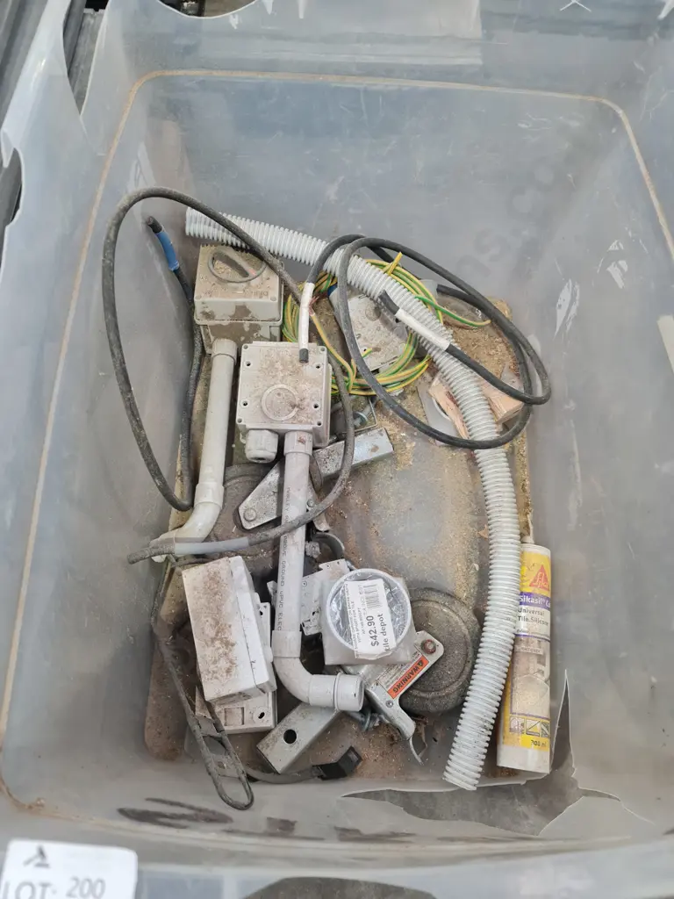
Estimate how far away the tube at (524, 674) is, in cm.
67.8
